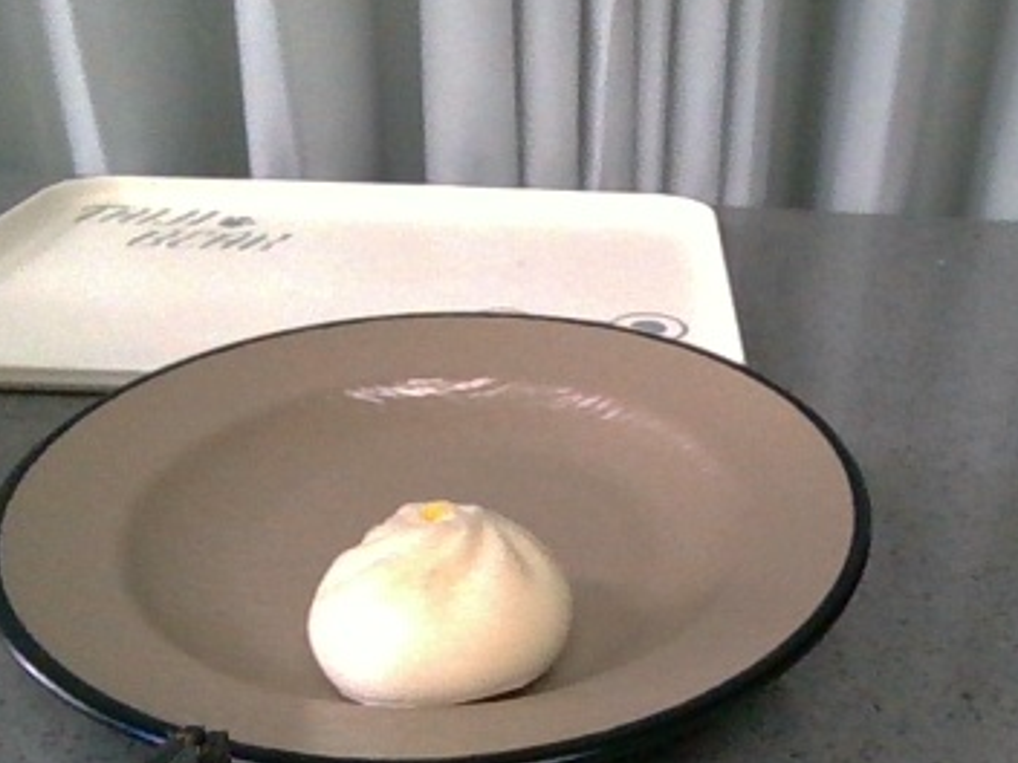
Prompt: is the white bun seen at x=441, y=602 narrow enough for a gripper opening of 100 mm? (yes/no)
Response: yes

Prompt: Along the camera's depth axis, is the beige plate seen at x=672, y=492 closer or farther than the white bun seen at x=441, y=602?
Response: farther

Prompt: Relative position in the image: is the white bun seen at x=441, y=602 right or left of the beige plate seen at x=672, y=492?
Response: left

